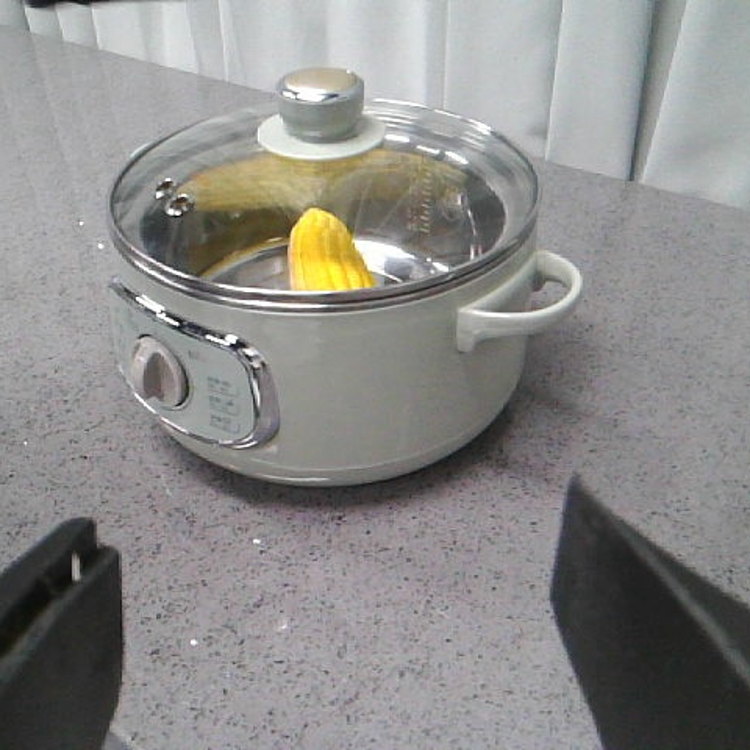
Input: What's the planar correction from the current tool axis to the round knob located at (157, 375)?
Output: Go 8.6 cm left and 7.4 cm down.
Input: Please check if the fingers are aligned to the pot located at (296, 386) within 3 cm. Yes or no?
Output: no
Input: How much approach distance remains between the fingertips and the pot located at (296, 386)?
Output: Approximately 23.8 cm.
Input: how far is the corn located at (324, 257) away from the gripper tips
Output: About 35.0 cm from the corn located at (324, 257).
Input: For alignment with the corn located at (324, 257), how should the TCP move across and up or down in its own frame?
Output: It's 0.1 cm left and 3.3 cm down in the gripper's frame.
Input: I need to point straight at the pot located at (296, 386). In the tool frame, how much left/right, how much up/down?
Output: To center the pot located at (296, 386) on the tool axis, the gripper moves 1.5 cm left and 7.0 cm down.
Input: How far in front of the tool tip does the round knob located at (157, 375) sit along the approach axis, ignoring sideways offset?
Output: 26.2 cm along the approach axis.
